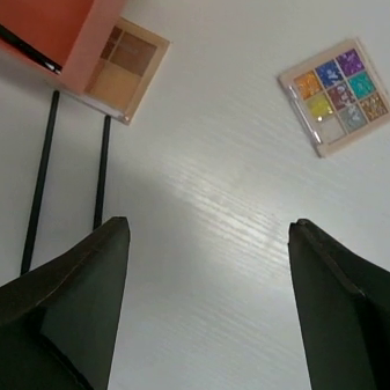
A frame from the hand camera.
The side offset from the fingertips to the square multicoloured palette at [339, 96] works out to 10 centimetres to the right.
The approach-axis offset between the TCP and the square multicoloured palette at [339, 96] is 18 centimetres.
